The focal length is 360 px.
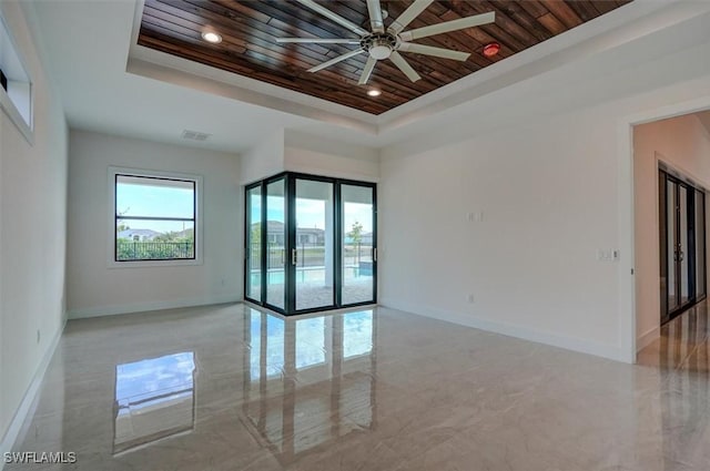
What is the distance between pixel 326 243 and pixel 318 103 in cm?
239

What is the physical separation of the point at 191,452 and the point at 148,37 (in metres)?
3.60

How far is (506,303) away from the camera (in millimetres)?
4848

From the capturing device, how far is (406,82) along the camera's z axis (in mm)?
4508

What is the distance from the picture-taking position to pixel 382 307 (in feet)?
22.0

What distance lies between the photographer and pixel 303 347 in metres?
4.30

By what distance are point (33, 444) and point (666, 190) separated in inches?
298

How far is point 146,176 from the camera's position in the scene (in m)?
6.39

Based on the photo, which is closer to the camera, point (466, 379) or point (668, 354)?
point (466, 379)

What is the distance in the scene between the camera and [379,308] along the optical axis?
260 inches

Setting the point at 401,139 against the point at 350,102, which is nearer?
the point at 350,102

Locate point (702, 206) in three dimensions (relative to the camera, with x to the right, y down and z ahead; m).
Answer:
(6.96, -0.58, 7.27)

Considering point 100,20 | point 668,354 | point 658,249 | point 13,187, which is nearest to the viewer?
point 13,187

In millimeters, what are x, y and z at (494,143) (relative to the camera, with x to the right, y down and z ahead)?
(1918, -1268, 5004)

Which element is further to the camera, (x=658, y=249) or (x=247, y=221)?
(x=247, y=221)

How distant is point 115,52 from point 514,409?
181 inches

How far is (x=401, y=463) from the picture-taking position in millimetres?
2090

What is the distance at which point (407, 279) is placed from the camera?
20.8ft

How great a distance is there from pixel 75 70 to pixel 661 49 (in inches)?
223

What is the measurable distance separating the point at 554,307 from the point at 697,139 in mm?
4503

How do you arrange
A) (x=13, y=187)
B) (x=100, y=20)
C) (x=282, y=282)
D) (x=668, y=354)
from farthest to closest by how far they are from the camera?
(x=282, y=282) → (x=668, y=354) → (x=100, y=20) → (x=13, y=187)

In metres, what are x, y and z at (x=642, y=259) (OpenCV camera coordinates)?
(3.41, 0.29, 4.31)

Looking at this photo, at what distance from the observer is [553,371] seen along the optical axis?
3502mm
